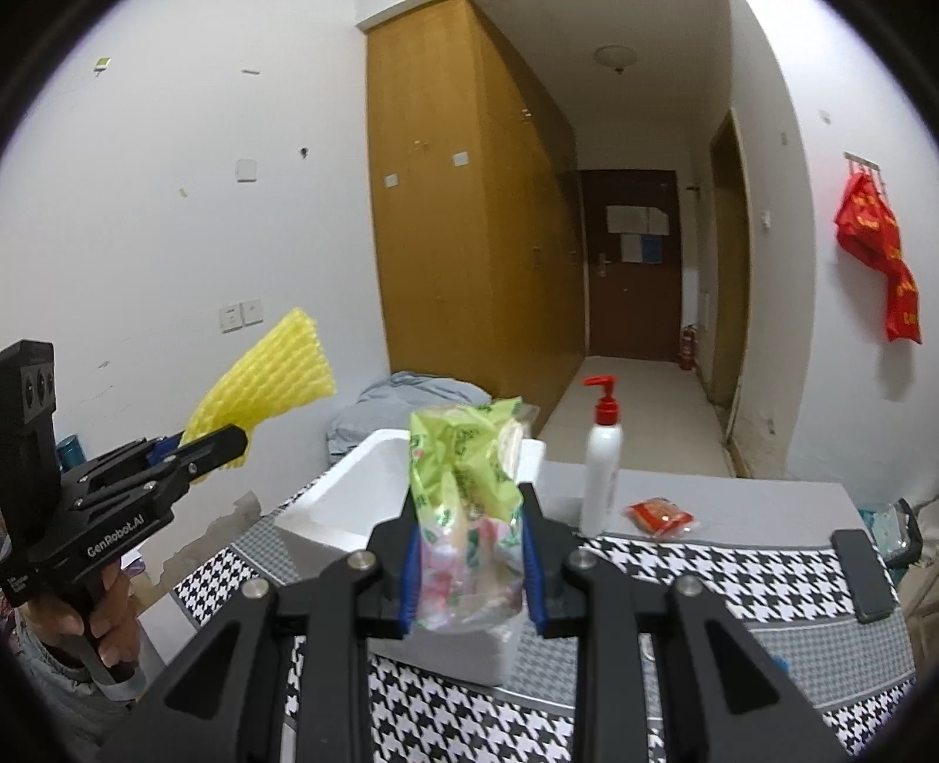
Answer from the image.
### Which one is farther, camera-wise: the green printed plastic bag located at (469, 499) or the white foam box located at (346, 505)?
The white foam box

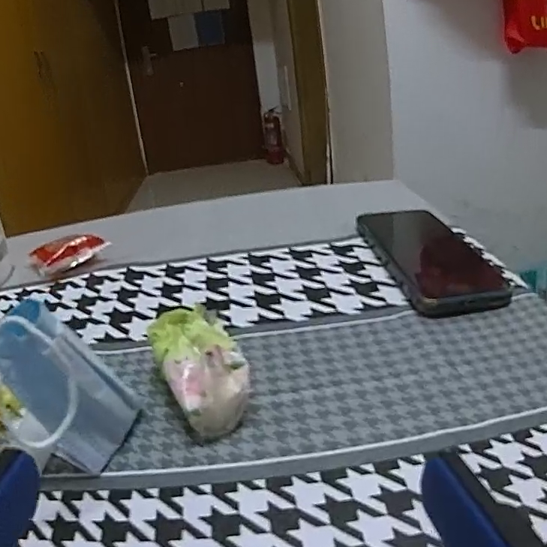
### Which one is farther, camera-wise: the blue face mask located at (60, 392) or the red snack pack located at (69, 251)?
The red snack pack

